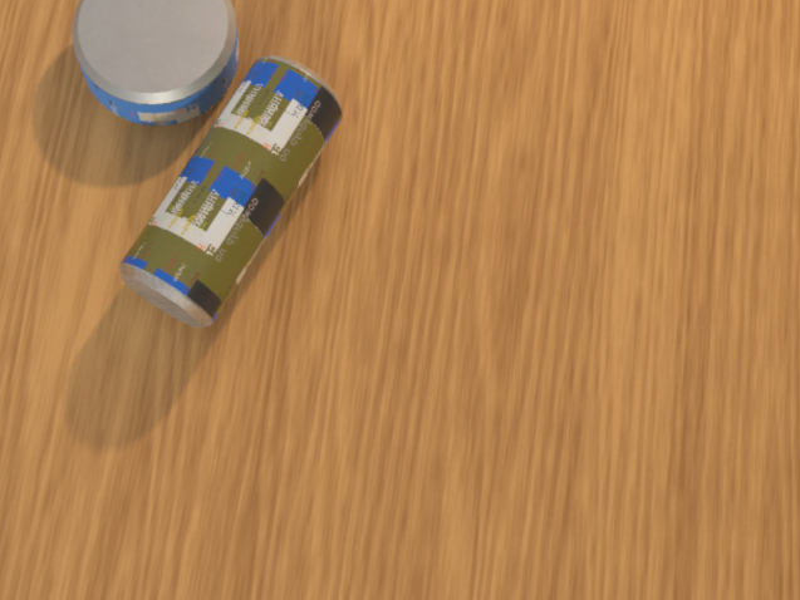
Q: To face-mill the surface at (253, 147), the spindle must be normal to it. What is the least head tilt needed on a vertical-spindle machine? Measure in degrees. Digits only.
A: 6
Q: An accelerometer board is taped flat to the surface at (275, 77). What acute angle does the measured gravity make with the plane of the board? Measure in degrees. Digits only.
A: 74
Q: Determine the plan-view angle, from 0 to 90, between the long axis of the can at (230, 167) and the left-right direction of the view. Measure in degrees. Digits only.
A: 61
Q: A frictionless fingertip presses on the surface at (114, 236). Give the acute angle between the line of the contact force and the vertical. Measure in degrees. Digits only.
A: 0
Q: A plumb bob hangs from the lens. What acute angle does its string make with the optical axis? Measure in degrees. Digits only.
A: 16
